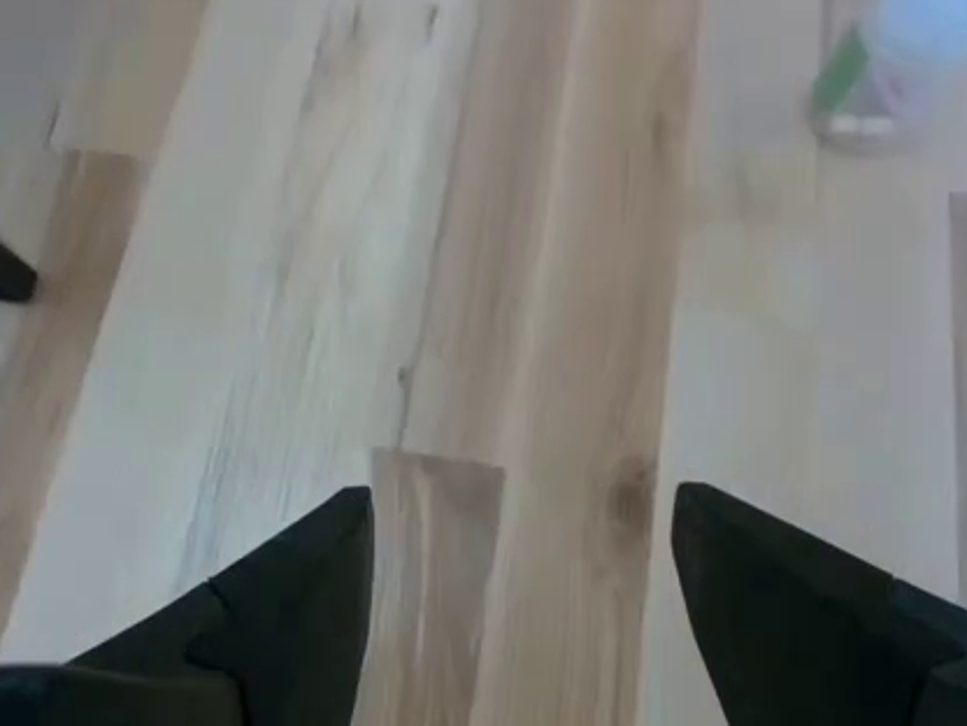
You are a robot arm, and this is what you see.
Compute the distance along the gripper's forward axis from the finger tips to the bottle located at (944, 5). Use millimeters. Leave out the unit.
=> 128
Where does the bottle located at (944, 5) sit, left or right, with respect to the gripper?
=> right
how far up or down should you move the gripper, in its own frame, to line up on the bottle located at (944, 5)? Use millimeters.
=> 84 up
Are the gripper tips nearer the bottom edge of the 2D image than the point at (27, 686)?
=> no
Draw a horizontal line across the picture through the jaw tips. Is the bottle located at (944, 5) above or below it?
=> above
